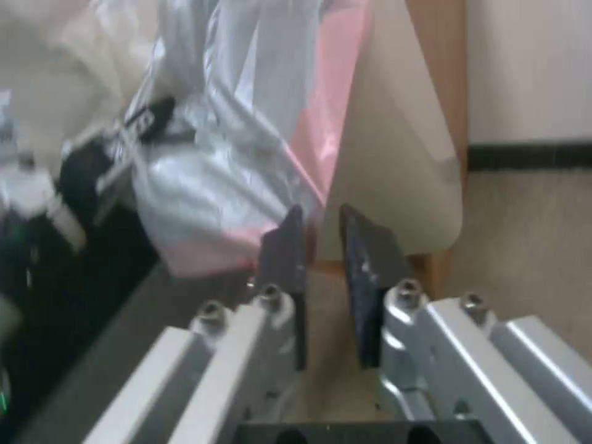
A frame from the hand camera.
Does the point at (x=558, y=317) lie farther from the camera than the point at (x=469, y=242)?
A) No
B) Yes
A
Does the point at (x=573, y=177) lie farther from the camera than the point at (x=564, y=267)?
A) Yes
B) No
A
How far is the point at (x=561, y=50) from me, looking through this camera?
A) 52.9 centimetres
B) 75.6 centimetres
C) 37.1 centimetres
A
